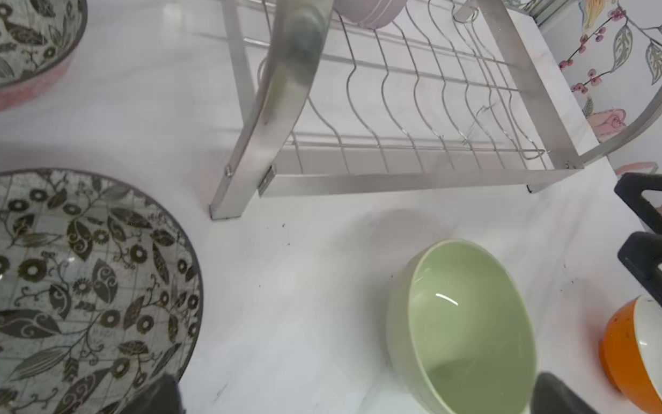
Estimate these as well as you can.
### Which is closer to the camera if you compare the surface at <212, 319> and the surface at <607, 44>?
the surface at <212, 319>

### What's the z-distance of the surface at <398, 354> from the camera in cm?
23.0 centimeters

### What is the distance between the camera and the surface at <387, 221> in cm?
32.2 centimeters

### Let me know the depth of the surface at <203, 251>. Use cm.
24.4 centimeters

